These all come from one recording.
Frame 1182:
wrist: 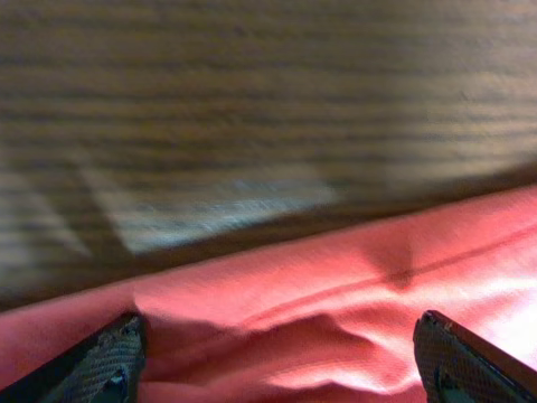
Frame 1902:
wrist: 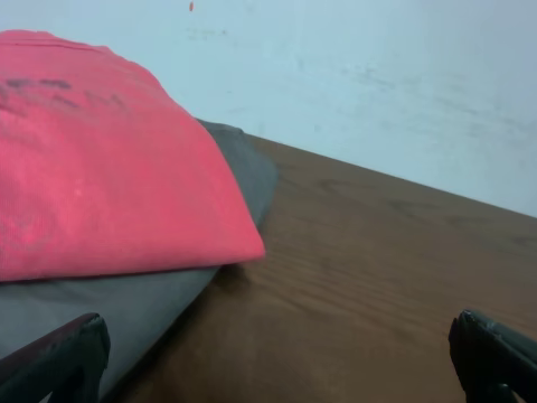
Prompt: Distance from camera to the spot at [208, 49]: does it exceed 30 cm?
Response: yep

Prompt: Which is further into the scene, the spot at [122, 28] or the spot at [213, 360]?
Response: spot at [122, 28]

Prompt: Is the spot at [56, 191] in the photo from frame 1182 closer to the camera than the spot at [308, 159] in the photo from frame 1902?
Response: yep

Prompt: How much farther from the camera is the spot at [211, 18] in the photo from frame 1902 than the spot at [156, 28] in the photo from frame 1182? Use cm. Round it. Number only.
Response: 46

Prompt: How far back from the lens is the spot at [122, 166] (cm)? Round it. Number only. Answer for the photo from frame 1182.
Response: 9

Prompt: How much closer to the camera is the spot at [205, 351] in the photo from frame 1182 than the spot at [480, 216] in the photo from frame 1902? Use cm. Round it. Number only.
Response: 46

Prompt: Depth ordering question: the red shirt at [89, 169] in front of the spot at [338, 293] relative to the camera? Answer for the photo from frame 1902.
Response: yep

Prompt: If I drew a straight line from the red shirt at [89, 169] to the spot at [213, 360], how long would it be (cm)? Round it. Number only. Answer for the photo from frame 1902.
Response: 15

